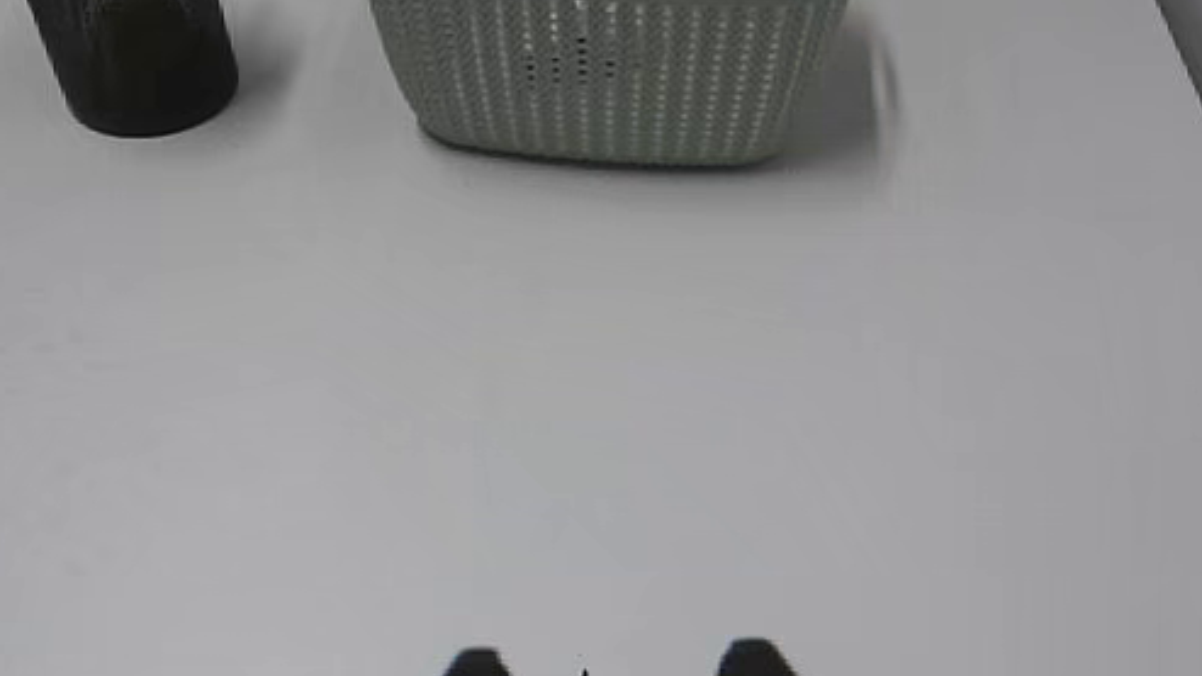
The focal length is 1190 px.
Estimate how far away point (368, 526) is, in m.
0.394
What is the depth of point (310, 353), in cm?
44.0
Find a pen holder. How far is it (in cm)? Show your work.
Pixel: (130, 52)
Edge pixels: (50, 55), (219, 9)
Apparent size = √((219 - 50)² + (55 - 9)²) = 175 px
Physical size ≈ 7.0 cm
Distance from the camera = focal length · physical size / apparent size = 1190 · 7.0 / 175 = 47.6 cm
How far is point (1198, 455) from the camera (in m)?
0.423
